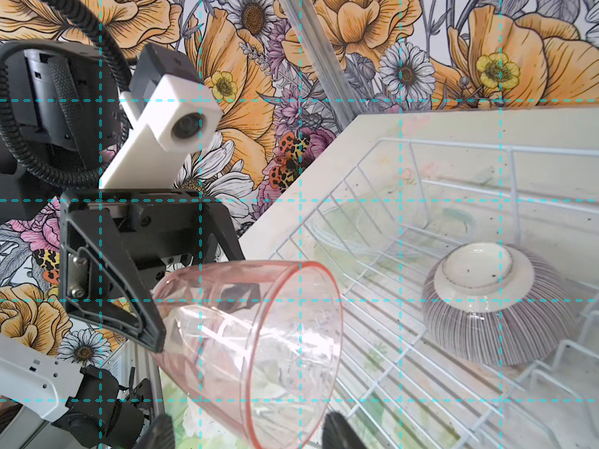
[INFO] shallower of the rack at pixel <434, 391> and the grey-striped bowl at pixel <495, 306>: the grey-striped bowl
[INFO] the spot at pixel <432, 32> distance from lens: 0.574 meters
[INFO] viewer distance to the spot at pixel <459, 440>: 0.275 meters
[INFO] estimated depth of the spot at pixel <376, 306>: 0.407 meters
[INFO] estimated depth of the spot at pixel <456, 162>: 0.515 meters
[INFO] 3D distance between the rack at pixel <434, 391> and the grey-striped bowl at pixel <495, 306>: 0.103 meters
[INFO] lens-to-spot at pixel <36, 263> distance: 0.569 meters
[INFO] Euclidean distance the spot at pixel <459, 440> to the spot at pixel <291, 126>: 0.683 meters
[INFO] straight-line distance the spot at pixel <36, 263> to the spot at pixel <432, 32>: 0.857 meters
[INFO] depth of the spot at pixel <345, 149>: 0.726 meters
